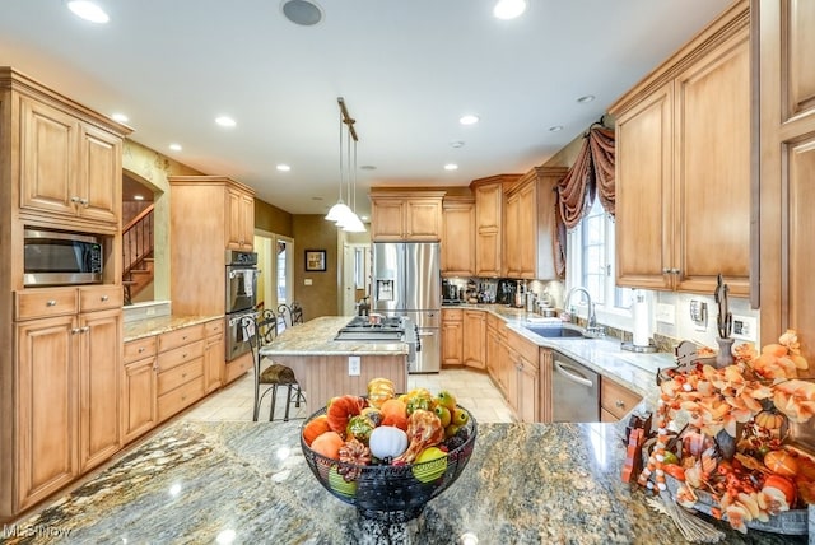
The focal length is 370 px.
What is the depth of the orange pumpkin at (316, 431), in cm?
79.3
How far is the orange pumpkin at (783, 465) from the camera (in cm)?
73.1
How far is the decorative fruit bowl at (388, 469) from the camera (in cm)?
67.7
